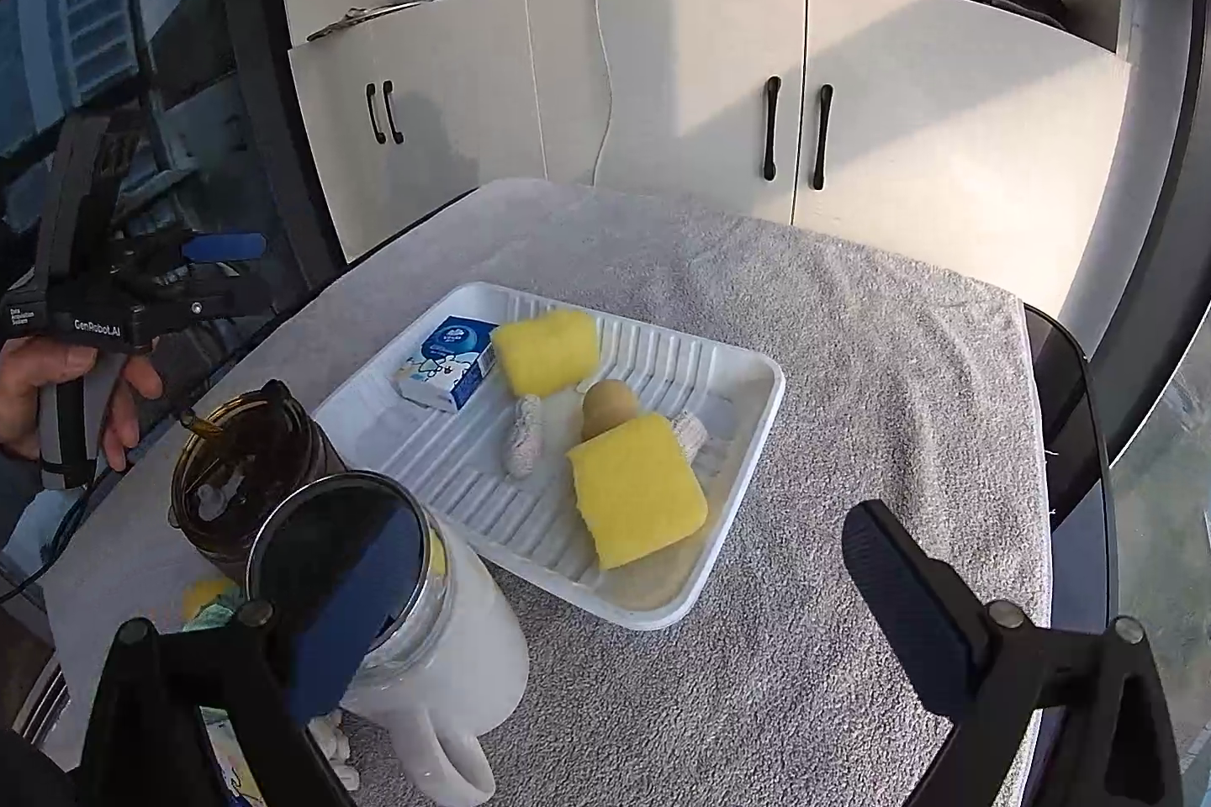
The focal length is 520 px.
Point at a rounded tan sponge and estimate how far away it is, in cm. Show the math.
Pixel: (608, 405)
Endpoints: (582, 416), (633, 392)
Size in pixels = √((633 - 582)² + (416 - 392)²) = 56 px
True size ≈ 3.4 cm
Distance = focal length × true size / size in pixels = 520 × 3.4 / 56 = 31.6 cm
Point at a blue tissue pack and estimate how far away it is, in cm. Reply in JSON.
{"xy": [451, 362], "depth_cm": 34.4}
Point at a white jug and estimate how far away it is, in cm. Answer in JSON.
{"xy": [451, 656], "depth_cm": 14.2}
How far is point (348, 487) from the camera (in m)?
0.159
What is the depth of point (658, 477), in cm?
24.3
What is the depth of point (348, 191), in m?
1.056
